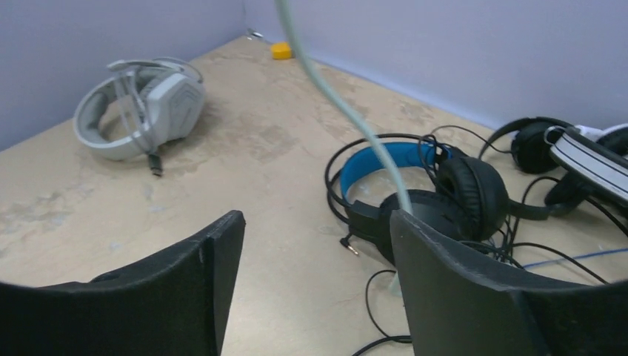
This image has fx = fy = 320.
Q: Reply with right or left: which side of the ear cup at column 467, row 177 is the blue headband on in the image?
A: left
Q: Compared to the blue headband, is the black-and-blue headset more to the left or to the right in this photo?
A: right
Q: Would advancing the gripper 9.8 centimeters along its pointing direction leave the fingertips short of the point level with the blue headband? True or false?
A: True
